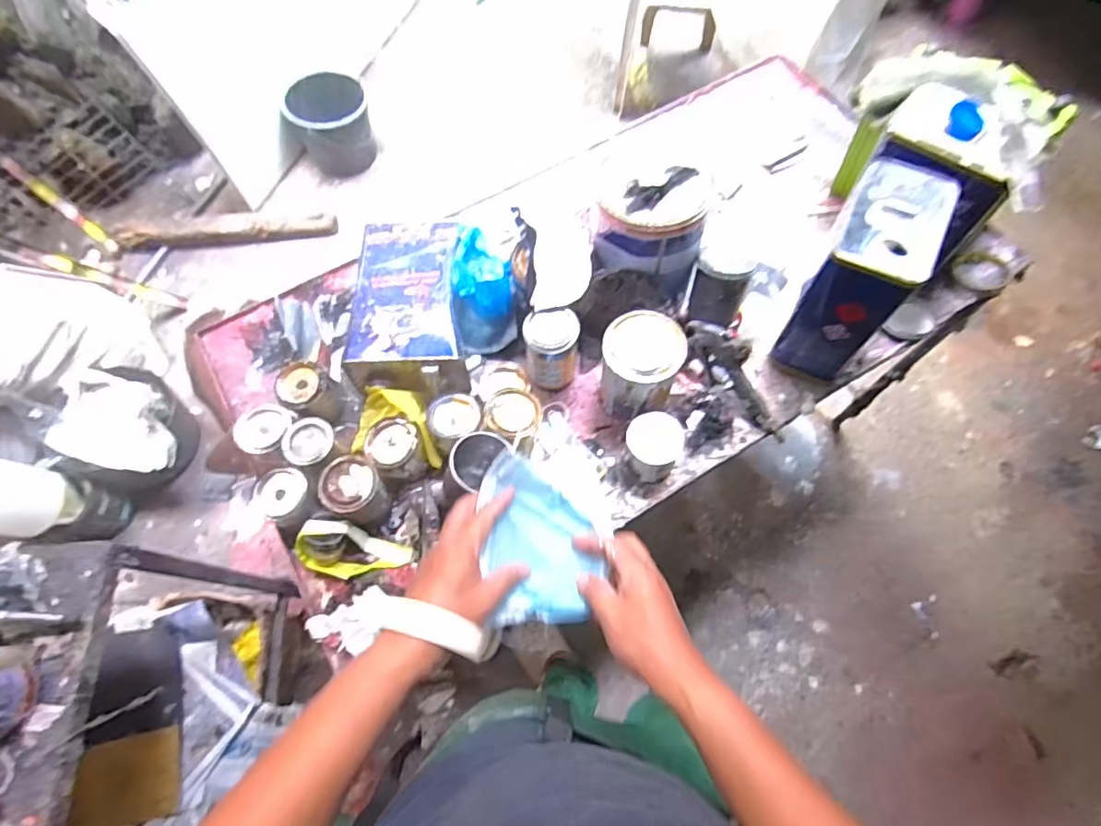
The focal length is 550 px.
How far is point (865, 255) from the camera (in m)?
0.697
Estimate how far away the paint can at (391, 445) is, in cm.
76.3
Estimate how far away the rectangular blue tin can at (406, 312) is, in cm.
81.8
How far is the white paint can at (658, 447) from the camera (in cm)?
76.4
